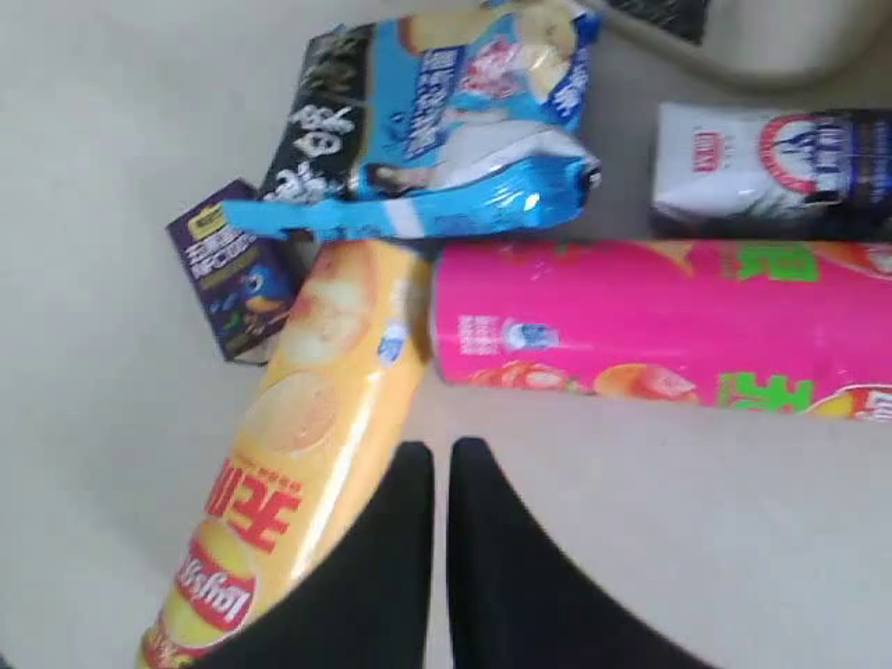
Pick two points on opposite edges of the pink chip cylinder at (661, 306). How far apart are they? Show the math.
Real span ≈ 6.4 cm
Opposite edges: (660, 399), (662, 242)
Apparent span = sqrt((662 - 660)^2 + (399 - 242)^2) = 157 px
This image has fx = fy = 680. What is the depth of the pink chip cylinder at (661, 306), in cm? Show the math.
Distance from the camera = focal length * real span / apparent span = 680 * 6.4 / 157 = 27.7 cm
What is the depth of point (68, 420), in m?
0.40
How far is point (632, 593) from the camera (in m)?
0.30
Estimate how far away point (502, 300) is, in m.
0.28
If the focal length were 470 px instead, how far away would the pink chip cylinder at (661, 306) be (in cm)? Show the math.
Distance from the camera = focal length * real span / apparent span = 470 * 6.4 / 157 = 19.2 cm
